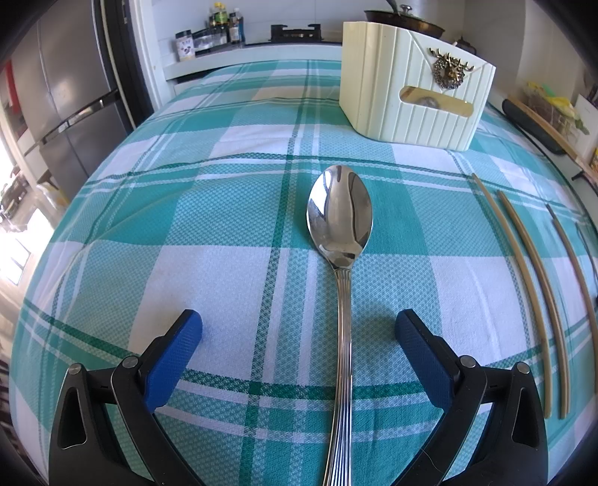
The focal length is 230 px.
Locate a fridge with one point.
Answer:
[64,97]

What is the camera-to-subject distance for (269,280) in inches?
4.80

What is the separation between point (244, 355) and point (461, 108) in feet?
0.934

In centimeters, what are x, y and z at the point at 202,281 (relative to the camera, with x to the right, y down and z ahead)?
(-5.3, 1.9, 12.2)

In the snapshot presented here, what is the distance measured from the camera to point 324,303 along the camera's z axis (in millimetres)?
114

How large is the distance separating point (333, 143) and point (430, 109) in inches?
4.31

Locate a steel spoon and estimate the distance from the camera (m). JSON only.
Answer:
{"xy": [341, 239], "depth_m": 0.129}

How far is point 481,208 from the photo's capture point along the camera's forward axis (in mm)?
154

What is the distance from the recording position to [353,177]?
5.45 inches

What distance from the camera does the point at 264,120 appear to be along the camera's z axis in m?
0.239

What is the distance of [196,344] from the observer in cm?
9.8

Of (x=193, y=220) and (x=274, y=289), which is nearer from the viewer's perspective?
(x=274, y=289)

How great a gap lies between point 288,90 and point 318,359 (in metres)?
0.374

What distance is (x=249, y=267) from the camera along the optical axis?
127 millimetres

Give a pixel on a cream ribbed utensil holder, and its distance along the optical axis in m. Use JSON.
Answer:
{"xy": [415, 82], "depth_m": 0.149}

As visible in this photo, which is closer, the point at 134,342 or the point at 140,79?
the point at 134,342

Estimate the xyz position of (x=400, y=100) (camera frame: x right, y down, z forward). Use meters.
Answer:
(0.097, -0.137, 0.167)

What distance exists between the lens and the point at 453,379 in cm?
5.4

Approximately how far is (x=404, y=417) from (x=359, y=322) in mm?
56
